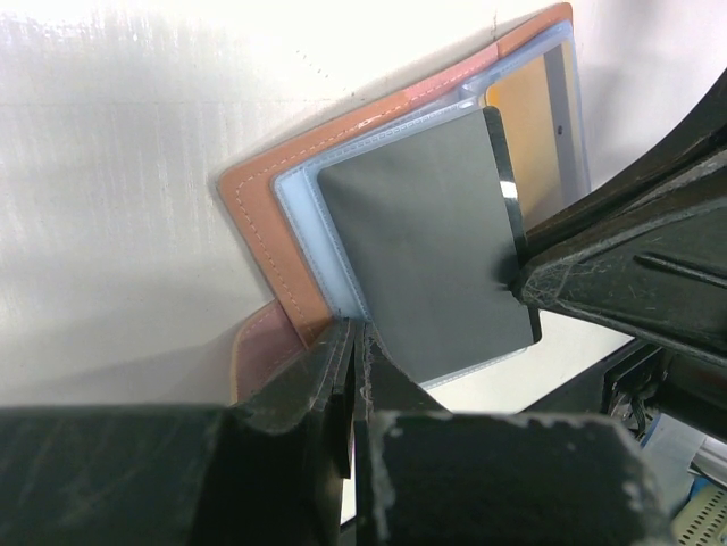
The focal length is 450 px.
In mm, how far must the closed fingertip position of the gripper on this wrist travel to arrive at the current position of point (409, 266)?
30

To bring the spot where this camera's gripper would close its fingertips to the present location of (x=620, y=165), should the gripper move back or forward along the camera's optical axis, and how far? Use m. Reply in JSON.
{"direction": "forward", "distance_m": 0.089}

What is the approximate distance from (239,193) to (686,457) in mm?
656

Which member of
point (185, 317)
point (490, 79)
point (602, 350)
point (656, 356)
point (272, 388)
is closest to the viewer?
point (272, 388)

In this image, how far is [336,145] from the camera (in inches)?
4.97

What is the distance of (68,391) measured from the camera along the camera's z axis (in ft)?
0.369

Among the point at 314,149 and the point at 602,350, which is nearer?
the point at 314,149

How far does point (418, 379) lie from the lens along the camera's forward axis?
0.153m

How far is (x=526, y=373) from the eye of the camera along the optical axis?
0.815ft

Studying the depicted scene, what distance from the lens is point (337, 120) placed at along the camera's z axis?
0.128 metres

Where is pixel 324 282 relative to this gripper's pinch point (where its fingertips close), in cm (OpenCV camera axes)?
(-0.7, -1.5, -1.2)

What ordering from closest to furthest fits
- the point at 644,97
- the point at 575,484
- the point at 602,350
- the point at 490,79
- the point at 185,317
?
the point at 575,484 < the point at 185,317 < the point at 490,79 < the point at 644,97 < the point at 602,350

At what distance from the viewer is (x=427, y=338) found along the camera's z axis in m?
0.148

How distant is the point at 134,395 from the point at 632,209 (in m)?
0.154

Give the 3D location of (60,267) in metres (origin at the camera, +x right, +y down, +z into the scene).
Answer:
(-0.070, -0.002, 0.103)

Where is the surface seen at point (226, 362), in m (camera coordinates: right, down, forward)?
(-0.041, 0.026, 0.136)

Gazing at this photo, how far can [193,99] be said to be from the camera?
0.356 ft

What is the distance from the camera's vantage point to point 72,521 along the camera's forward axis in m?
0.030

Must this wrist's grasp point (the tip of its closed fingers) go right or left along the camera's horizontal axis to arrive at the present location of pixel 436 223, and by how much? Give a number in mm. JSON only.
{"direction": "right", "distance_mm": 27}

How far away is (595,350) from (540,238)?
0.191 m

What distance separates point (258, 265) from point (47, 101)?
2.44 inches

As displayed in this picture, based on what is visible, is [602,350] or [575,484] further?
[602,350]

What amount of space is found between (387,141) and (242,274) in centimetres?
5.6

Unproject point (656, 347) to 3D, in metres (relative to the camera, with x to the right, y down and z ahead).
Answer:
(0.233, 0.056, 0.346)

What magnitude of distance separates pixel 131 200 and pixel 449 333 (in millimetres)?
101

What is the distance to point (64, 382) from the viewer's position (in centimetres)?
11.1

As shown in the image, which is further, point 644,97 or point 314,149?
point 644,97
